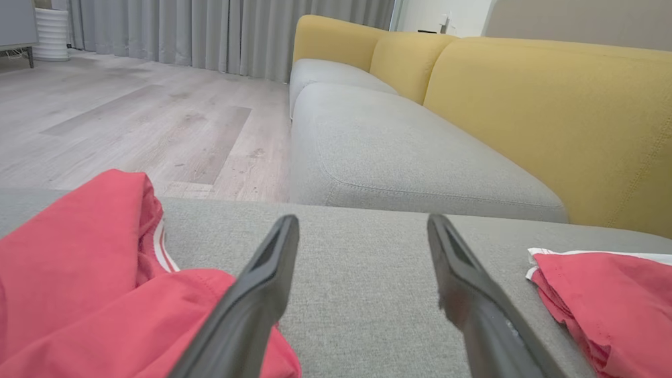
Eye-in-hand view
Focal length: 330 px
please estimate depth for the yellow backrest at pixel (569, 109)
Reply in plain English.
74.1 centimeters.
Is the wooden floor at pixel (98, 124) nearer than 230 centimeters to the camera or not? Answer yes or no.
yes
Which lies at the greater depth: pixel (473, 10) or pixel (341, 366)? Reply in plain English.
Probably pixel (473, 10).
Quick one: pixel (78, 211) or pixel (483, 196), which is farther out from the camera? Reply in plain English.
pixel (483, 196)
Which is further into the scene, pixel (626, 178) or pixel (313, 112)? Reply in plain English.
The farther one is pixel (313, 112).
